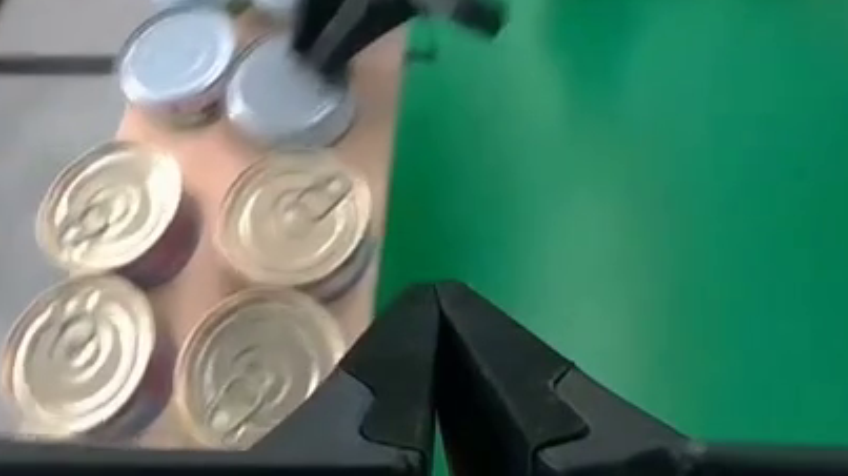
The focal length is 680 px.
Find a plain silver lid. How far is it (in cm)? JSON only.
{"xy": [177, 51], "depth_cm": 46.3}
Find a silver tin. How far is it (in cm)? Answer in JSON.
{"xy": [291, 108], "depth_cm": 41.9}
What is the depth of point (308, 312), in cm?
35.9
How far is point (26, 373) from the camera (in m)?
0.360
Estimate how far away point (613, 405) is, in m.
0.065
